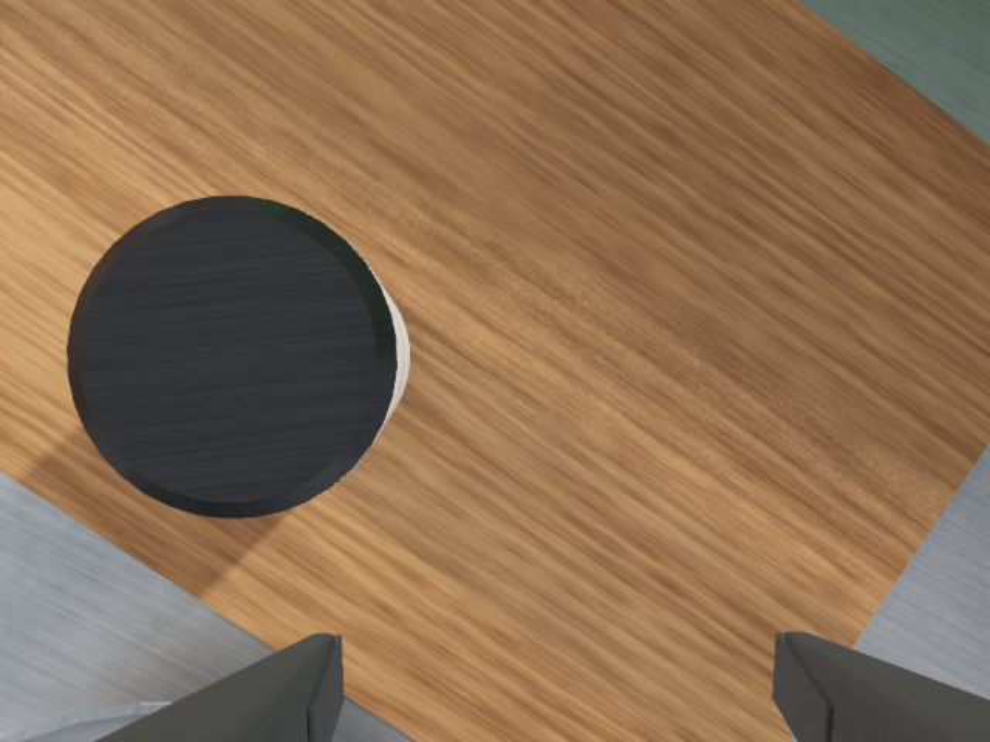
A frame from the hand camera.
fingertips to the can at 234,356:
9 cm.
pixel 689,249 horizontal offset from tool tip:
Right by 6 cm.
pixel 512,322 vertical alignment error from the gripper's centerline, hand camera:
Up by 3 cm.
